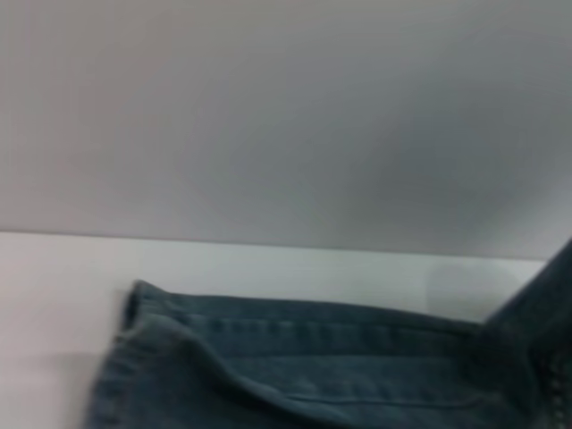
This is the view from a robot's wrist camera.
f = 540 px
Question: What's the distance to pixel (380, 183) from the camera position?
[A] 37.3 centimetres [B] 21.9 centimetres [C] 12.9 centimetres [D] 63.6 centimetres
Answer: A

Question: Which is nearest the camera out of pixel (89, 49) and pixel (399, 158)?
[A] pixel (89, 49) [B] pixel (399, 158)
Answer: A

Question: Find the distance between pixel (142, 12) and the camera.
[A] 24.3 centimetres [B] 15.7 centimetres
Answer: A

Question: If I'm looking through this camera, how far away is pixel (175, 189)?
[A] 19.3 centimetres [B] 32.8 centimetres
Answer: B

Question: Checking: how far is pixel (23, 240) from my camera right now?
[A] 31.4 centimetres [B] 50.7 centimetres
Answer: A

